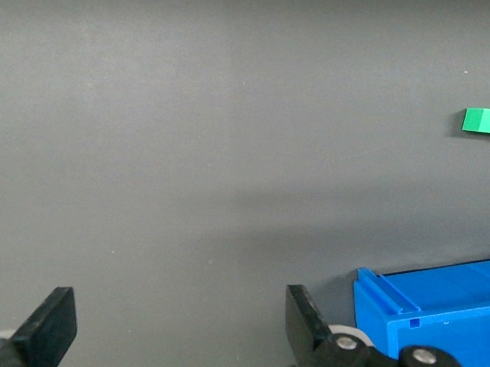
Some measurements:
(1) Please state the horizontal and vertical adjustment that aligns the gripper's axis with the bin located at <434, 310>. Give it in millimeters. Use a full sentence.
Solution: To center the bin located at <434, 310> on the tool axis, the gripper moves 307 mm to the right and 140 mm down.
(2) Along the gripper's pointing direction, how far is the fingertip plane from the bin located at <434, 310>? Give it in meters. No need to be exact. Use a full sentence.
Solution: Measured along the approach axis, the fingertips are short of the bin located at <434, 310> by 0.29 m.
